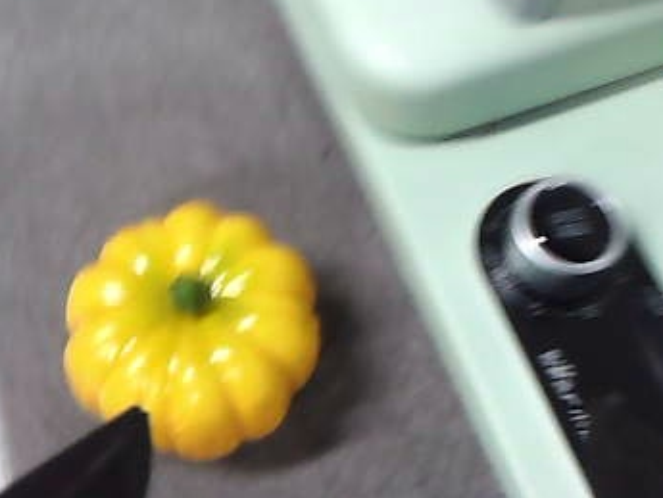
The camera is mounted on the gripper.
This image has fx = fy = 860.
(1) Any idea how far pixel (x=56, y=154) is from the pumpkin at (x=193, y=325) in metres? No need to be exact. Reply in plain English.
Solution: The real-world distance between pixel (x=56, y=154) and the pumpkin at (x=193, y=325) is approximately 0.13 metres.
(2) Determine the distance from pixel (x=12, y=154) to pixel (x=270, y=56). Give it in metres. No need to be exact. Reply in plain English.
Solution: The direct distance between pixel (x=12, y=154) and pixel (x=270, y=56) works out to 0.11 metres.
(3) Work out which of pixel (x=220, y=187) and the pumpkin at (x=193, y=325) is closer to the camera. Reply in plain English.
Solution: Between pixel (x=220, y=187) and the pumpkin at (x=193, y=325), the one that comes first in depth is the pumpkin at (x=193, y=325).
(4) Tell me the distance between pixel (x=362, y=100) and pixel (x=229, y=22). Give it in metres. No need to be exact. Reply in plain English.
Solution: The segment joining pixel (x=362, y=100) and pixel (x=229, y=22) has a length of 0.13 metres.
(5) Is pixel (x=585, y=156) at less than 0.7 metres from the camera?
Solution: yes
